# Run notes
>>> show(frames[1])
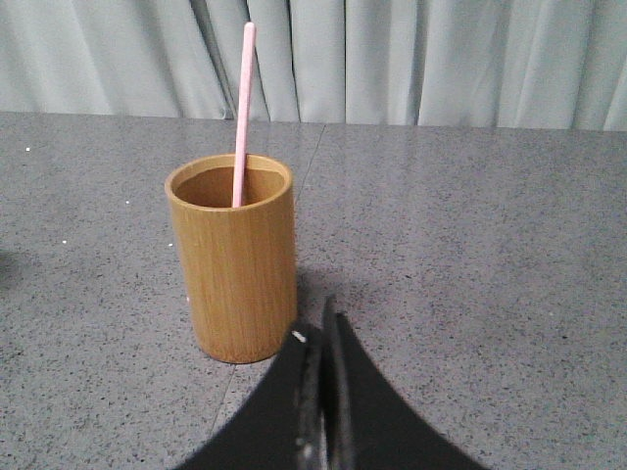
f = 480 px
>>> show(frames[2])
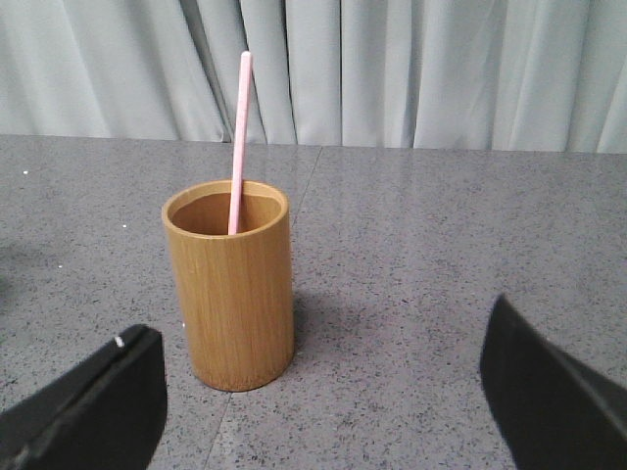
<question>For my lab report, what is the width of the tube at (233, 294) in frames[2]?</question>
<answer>approximately 0.074 m</answer>
